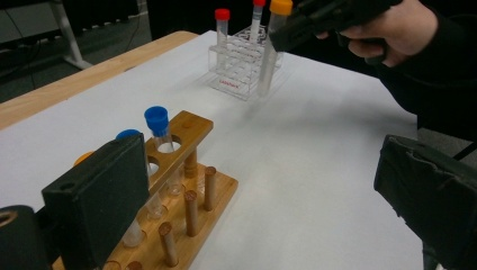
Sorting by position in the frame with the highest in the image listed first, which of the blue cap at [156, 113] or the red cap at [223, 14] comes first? the red cap
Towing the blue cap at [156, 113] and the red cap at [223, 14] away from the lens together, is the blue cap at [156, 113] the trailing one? yes
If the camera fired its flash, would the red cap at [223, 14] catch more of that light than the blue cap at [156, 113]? no
